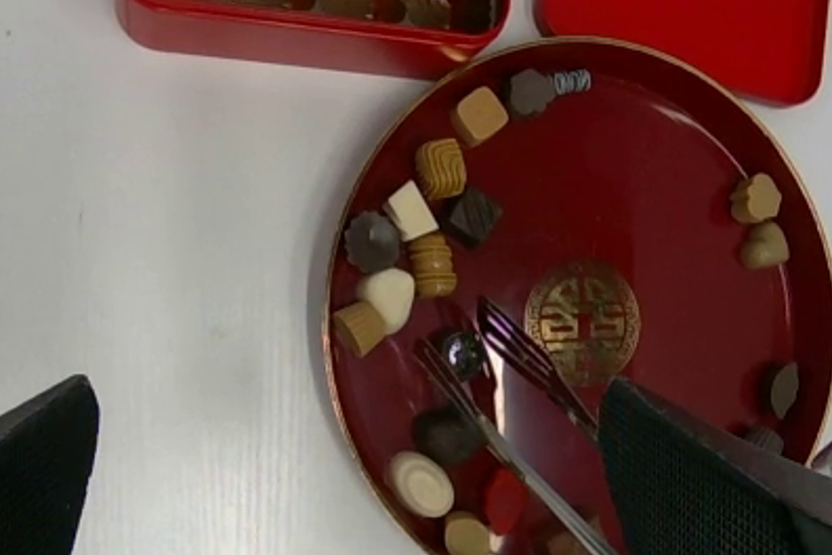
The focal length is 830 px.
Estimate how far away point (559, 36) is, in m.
0.433
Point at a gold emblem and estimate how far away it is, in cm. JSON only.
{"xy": [580, 307], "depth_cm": 45.4}
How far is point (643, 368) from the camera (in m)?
0.463
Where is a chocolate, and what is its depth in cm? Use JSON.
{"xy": [473, 215], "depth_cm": 42.6}
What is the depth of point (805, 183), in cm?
50.1
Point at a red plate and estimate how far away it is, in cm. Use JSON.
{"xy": [612, 183], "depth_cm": 46.3}
